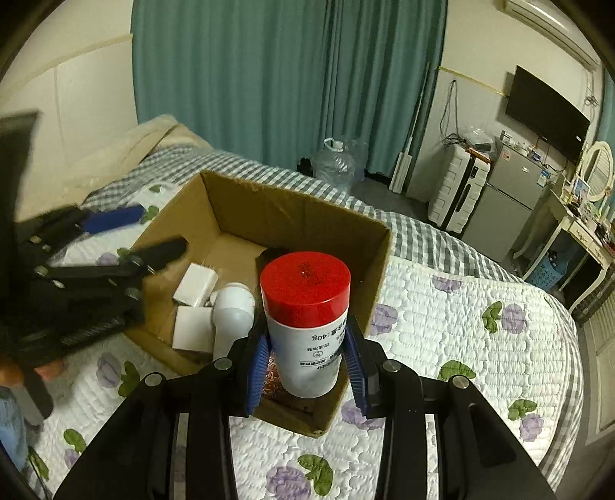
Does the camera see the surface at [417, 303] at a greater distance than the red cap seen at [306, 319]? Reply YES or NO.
YES

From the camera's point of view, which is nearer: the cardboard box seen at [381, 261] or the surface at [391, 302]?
cardboard box seen at [381, 261]

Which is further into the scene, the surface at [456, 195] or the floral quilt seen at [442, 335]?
surface at [456, 195]

